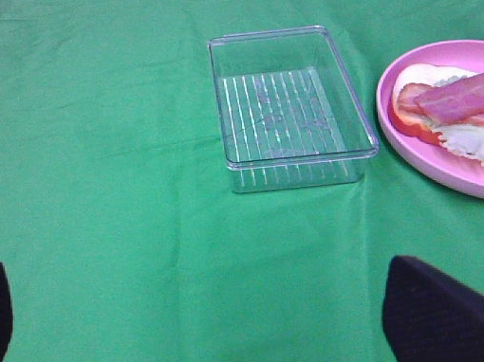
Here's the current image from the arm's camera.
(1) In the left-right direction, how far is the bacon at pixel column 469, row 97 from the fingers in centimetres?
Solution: It comes to 26.0 cm right.
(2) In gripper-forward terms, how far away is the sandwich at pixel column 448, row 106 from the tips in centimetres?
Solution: Close to 33.5 cm.
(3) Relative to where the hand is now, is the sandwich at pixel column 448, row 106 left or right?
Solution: Right for the sandwich at pixel column 448, row 106.
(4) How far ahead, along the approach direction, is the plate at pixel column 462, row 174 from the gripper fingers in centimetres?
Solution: Around 29.4 cm forward.
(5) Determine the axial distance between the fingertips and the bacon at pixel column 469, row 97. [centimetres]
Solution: Around 33.2 cm to go.
